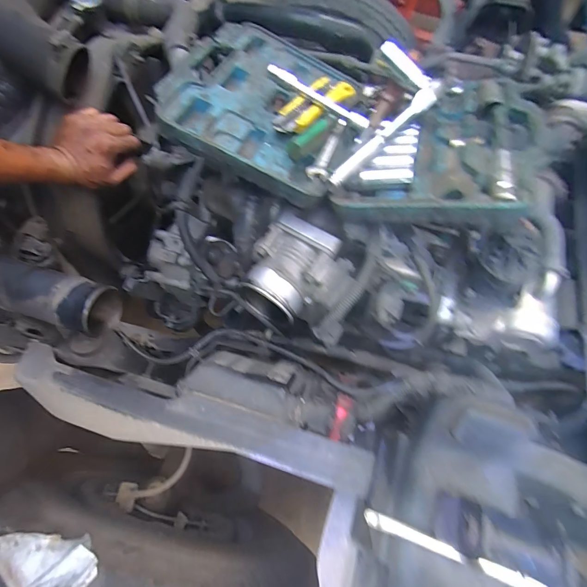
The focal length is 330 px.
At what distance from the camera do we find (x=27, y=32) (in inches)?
16.38

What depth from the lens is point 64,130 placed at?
467 mm

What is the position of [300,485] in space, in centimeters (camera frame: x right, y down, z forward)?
(1.9, 54.6, 95.4)

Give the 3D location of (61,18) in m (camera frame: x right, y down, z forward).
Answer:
(-0.360, -0.427, 0.519)

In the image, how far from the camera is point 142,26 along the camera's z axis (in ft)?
1.94

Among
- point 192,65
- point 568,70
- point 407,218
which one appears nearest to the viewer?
point 407,218

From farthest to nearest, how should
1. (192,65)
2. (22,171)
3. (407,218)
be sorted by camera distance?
(22,171)
(192,65)
(407,218)

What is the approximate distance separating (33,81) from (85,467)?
76.8 cm

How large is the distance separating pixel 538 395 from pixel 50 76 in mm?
1169

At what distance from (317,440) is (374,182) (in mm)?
273

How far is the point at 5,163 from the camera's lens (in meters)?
0.39

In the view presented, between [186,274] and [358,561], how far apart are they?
0.47 metres

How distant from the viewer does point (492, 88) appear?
39.8 centimetres

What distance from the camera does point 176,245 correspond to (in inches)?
21.90

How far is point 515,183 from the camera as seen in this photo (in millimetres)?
291

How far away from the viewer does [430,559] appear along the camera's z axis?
0.960 feet

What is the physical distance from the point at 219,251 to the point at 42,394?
1.024ft

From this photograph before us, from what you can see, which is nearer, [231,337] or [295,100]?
[295,100]

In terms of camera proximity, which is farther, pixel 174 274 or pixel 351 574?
pixel 174 274

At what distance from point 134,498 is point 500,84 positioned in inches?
32.83

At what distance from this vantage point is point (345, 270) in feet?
1.19

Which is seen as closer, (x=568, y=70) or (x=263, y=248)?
(x=263, y=248)

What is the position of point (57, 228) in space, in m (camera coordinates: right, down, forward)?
(-0.409, -0.113, 0.580)
